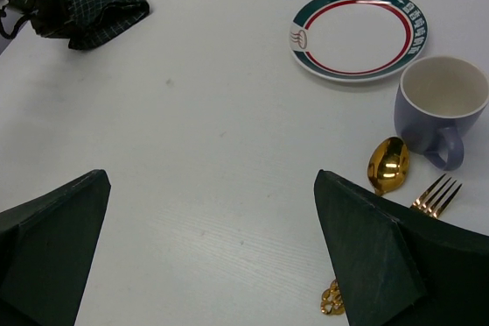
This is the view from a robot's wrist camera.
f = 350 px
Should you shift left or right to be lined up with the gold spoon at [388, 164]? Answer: right
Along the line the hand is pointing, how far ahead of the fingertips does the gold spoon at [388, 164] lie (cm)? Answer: 14.9
